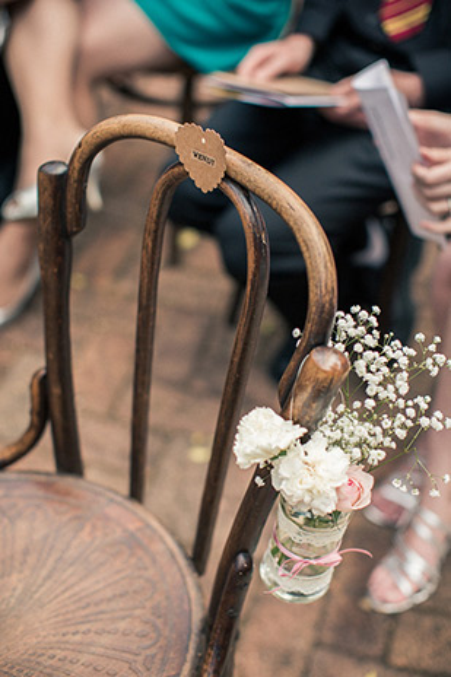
Does the open-toe sandal at (413, 565) fit in 0.2 meters of space side to side? (yes/no) Answer: Yes
how long is the thing, the heart-shaped paper tag
I need it in metres. Answer: Roughly 0.065 meters.
What's the camera's distance to the heart-shaped paper tag in metres? Answer: It's 1.065 meters away.
